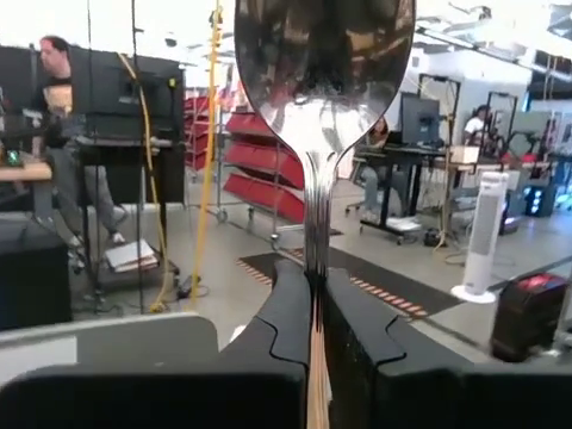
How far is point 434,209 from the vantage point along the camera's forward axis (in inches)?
174.75

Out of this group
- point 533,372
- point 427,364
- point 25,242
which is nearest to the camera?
point 533,372

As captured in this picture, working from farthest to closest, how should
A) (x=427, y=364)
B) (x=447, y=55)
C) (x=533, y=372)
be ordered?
1. (x=447, y=55)
2. (x=427, y=364)
3. (x=533, y=372)

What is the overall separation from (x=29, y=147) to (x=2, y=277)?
0.924 meters

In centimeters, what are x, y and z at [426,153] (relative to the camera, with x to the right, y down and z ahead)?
(135.9, -59.6, 374.3)

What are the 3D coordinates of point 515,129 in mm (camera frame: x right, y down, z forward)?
(2912, -1082, 4867)

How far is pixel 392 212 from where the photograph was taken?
4305 mm

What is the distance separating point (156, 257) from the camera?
2.564 m

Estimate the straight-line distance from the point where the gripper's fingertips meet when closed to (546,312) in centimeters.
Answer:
227.0

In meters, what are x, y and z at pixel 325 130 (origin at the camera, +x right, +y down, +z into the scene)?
(0.011, -0.022, 0.103)

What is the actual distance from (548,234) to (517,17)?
2559 millimetres

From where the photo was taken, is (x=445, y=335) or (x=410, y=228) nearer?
(x=445, y=335)

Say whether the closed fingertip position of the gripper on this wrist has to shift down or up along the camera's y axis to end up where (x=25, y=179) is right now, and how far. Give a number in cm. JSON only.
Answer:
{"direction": "up", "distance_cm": 19.5}

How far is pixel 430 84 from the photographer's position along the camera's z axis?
454.6 cm

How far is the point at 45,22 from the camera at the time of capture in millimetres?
2913

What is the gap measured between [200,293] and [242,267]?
0.533m

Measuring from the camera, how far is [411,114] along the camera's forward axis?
368.4cm

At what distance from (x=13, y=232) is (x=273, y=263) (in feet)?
5.781

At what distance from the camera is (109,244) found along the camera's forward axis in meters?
2.697

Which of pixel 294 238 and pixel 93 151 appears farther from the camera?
pixel 294 238

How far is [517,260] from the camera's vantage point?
11.318 ft

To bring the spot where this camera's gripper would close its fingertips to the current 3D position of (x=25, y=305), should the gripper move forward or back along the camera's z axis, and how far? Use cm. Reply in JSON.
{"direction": "forward", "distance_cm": 171.7}

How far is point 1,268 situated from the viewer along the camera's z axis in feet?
5.688

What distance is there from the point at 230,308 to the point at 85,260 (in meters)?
0.945

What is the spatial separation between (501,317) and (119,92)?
242.5 cm

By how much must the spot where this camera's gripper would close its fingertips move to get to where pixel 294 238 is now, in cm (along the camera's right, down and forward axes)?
(7.4, 21.2, 356.8)

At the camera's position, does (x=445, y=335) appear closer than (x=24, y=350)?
No
